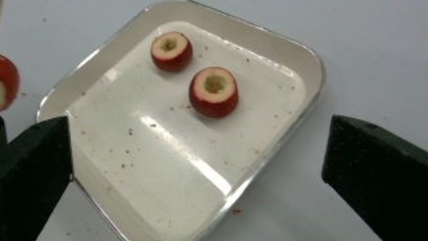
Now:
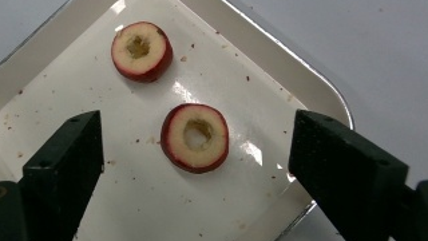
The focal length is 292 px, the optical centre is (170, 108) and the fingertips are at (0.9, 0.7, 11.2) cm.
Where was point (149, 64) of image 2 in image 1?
[176, 52]
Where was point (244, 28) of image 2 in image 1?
[239, 28]
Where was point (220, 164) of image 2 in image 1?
[233, 102]
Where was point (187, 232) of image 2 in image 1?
[215, 163]
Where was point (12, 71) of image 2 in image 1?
[80, 77]
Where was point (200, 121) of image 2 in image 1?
[215, 76]
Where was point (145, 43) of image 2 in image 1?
[173, 43]
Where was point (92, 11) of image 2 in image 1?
[135, 39]
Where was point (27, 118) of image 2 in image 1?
[88, 108]
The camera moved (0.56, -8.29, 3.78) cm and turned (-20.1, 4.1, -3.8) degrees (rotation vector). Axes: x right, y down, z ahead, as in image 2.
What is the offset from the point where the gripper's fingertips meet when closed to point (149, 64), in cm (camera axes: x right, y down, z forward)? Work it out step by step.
Same point in image 1: (176, 52)
Lens distortion: small
Corrected for the turn = (176, 52) rotated by (20.1, -4.1, 3.8) degrees = (162, -67)
Parallax in y = -67 - 64 = -131 px
Pixels from centre = -67 - 108 = -175 px
Depth = (focal length * move down - pixels from centre * move ahead) / parallax = (292 * (-8.29) - (-175) * 3.78) / (-131) = (-2420.68 - (-661.5)) / (-131) = -1759.18 / (-131) = 13.4 cm
Right of the camera = (x - centre x) * depth / focal length = (149 - 170) * 13.4 / 292 = -1.0 cm
Down from the camera = (y - centre y) * depth / focal length = (64 - 108) * 13.4 / 292 = -2.0 cm
From the fingertips = (right, down, depth) - fingertips = (-1.0, -2.0, 13.4) - (0.9, 0.7, 11.2) = (-1.9, -2.7, 2.2) cm
Between the fingers? no
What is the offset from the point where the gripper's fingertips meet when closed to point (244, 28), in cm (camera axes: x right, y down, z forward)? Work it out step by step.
Same point in image 1: (239, 28)
Lens distortion: small
Corrected for the turn = (239, 28) rotated by (20.1, -4.1, 3.8) degrees = (237, -92)
Parallax in y = -92 - 28 = -120 px
Pixels from centre = -92 - 108 = -200 px
Depth = (focal length * move down - pixels from centre * move ahead) / parallax = (292 * (-8.29) - (-200) * 3.78) / (-120) = (-2420.68 - (-756)) / (-120) = -1664.68 / (-120) = 13.9 cm
Right of the camera = (x - centre x) * depth / focal length = (244 - 170) * 13.9 / 292 = 3.5 cm
Down from the camera = (y - centre y) * depth / focal length = (28 - 108) * 13.9 / 292 = -3.8 cm
From the fingertips = (right, down, depth) - fingertips = (3.5, -3.8, 13.9) - (0.9, 0.7, 11.2) = (2.6, -4.5, 2.7) cm
Between the fingers? no
